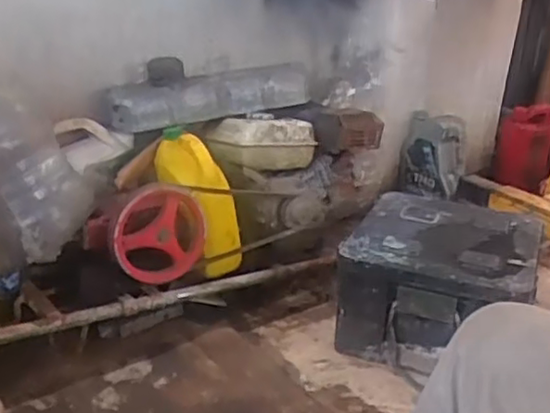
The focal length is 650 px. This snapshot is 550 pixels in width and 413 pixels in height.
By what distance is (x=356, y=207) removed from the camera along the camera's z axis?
202.1cm

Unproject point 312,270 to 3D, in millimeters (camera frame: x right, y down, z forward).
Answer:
(92, 159, 1602)

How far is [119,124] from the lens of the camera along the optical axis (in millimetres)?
1400

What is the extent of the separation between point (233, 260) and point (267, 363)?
240 millimetres

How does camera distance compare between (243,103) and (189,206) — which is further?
(243,103)

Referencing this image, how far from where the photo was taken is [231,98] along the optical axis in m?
1.498

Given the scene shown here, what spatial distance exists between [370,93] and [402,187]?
325mm

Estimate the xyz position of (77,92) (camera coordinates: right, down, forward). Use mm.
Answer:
(-414, -239, 1420)

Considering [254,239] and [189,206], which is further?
[254,239]

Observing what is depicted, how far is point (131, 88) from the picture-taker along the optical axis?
4.469ft

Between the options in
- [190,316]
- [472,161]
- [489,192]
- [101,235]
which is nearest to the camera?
[101,235]

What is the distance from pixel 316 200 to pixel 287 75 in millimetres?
300

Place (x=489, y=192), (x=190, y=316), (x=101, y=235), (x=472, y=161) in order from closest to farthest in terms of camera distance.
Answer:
(x=101, y=235)
(x=190, y=316)
(x=489, y=192)
(x=472, y=161)

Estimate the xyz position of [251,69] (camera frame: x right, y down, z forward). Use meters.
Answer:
(-0.053, -0.323, 1.561)

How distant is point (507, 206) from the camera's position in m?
1.670

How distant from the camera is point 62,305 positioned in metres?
1.289

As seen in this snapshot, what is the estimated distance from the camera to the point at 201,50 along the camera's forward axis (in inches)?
58.97

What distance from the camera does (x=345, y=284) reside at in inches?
48.99

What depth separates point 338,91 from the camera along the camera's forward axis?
179.1cm

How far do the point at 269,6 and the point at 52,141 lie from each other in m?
0.639

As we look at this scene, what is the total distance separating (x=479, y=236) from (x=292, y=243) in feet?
1.348

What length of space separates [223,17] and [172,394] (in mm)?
836
